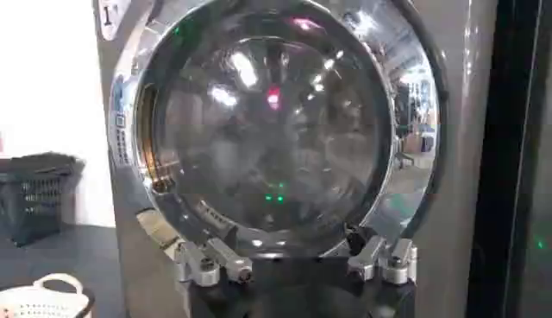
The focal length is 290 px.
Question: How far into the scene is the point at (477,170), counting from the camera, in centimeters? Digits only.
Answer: 46.6

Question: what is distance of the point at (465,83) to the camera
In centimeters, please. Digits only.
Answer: 42.6

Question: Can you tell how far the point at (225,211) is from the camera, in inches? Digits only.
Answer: 23.0

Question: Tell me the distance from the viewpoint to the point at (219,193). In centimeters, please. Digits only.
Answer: 58.4

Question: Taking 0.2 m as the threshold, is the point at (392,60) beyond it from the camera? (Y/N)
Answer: Y.

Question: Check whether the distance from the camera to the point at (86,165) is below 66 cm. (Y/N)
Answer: N.

